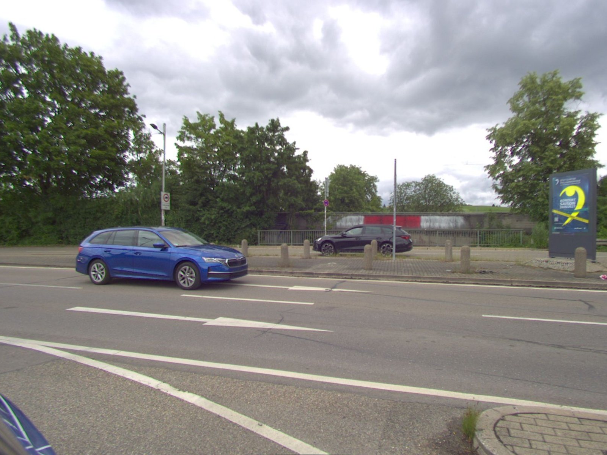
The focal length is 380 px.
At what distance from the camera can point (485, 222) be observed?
28.4 meters

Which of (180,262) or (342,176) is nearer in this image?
(180,262)

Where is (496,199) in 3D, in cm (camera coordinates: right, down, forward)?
(1221, -174, 2361)

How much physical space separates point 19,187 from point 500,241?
37472mm

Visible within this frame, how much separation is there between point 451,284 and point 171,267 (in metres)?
6.77

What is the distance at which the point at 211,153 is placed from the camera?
28.0 meters

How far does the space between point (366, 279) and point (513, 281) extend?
141 inches

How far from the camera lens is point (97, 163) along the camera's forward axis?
27128mm

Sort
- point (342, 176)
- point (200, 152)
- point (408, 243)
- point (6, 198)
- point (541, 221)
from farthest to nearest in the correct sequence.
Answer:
1. point (342, 176)
2. point (6, 198)
3. point (200, 152)
4. point (541, 221)
5. point (408, 243)

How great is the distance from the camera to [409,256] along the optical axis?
1605cm

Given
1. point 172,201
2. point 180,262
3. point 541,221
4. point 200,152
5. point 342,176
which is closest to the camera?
point 180,262

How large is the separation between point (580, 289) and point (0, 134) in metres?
33.4

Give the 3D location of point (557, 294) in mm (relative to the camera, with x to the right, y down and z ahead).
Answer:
(5326, 1374, 7825)

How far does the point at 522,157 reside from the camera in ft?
74.7

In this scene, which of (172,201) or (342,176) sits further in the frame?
(342,176)

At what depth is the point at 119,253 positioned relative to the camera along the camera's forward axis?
9.44 metres

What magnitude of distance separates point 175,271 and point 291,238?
2109 centimetres

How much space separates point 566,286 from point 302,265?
7.41m

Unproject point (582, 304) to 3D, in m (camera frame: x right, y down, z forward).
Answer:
(5.08, 1.37, 6.79)

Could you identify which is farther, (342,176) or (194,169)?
(342,176)

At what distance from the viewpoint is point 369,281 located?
32.2 feet

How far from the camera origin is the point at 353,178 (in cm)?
4701

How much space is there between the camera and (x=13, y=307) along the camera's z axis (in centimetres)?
708
